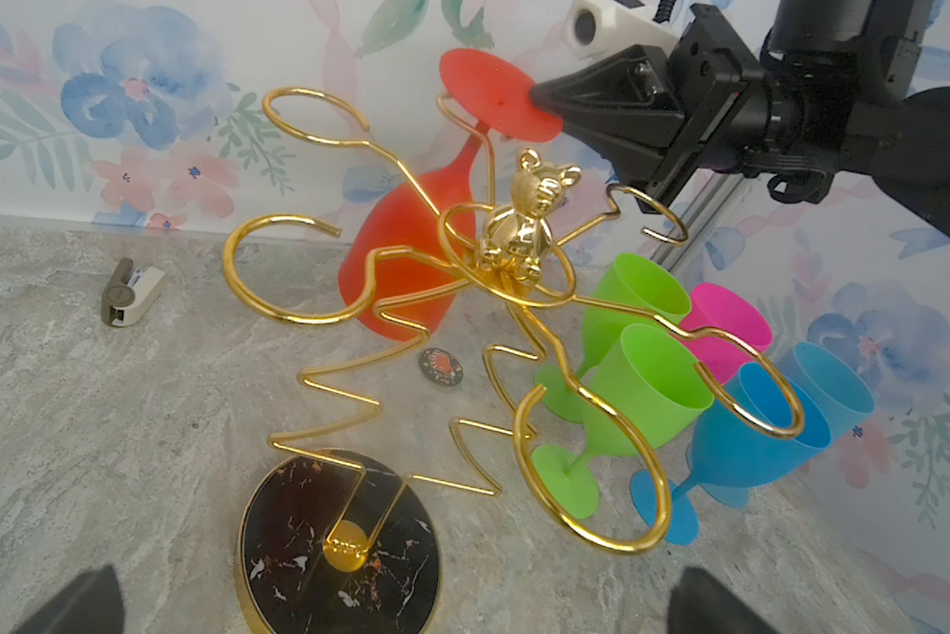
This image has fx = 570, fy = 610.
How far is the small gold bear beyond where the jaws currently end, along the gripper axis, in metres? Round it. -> About 0.16 m
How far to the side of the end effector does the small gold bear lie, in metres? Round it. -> 0.06 m to the right
